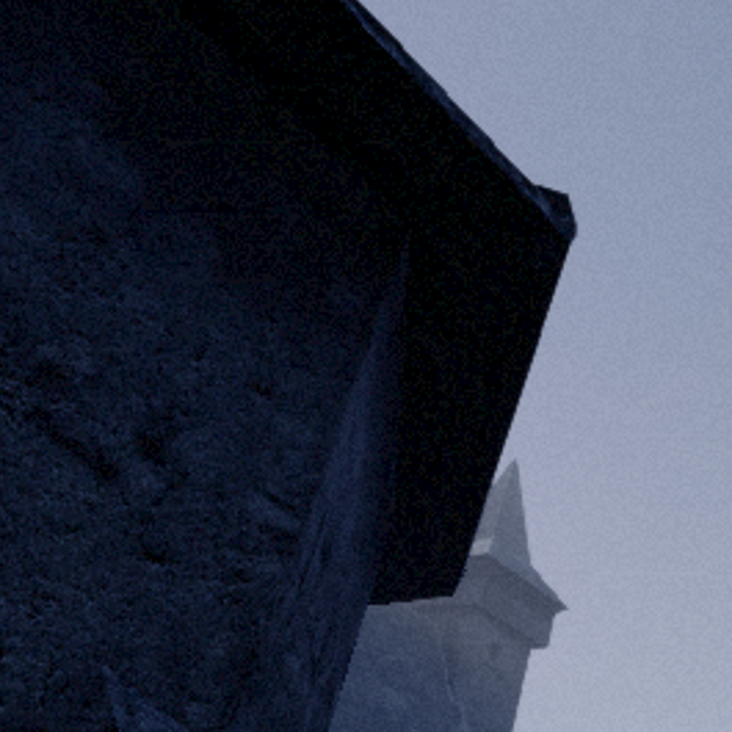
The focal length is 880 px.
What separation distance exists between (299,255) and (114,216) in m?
0.71

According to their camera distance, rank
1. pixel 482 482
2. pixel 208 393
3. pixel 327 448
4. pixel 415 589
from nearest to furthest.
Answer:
pixel 208 393, pixel 327 448, pixel 482 482, pixel 415 589

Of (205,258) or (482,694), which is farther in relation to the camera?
(482,694)

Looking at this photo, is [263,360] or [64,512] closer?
[64,512]

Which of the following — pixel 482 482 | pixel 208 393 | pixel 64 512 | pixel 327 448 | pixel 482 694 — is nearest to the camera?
pixel 64 512

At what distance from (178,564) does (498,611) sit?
2567 centimetres

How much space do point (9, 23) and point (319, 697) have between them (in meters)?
3.48

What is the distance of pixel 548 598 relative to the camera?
28.3 metres

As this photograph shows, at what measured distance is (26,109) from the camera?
2982mm

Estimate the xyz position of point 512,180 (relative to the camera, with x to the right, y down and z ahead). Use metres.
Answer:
(0.56, -0.66, 3.33)

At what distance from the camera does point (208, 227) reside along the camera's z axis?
3.28 m

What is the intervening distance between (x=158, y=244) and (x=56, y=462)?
0.83m

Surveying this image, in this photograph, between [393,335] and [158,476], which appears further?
[393,335]

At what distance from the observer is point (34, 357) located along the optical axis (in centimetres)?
276

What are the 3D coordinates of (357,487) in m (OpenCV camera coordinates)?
(-0.02, 0.61, 4.31)

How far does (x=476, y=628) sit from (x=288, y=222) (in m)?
25.2

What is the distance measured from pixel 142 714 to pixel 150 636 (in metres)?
0.24

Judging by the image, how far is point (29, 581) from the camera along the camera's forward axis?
8.39 ft

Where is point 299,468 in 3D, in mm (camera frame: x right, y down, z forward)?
(-224, 386, 3229)

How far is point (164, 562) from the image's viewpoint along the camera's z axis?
281 centimetres

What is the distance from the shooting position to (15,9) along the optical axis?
10.0 feet

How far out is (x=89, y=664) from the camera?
2583 millimetres

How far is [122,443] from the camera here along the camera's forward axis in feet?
9.35
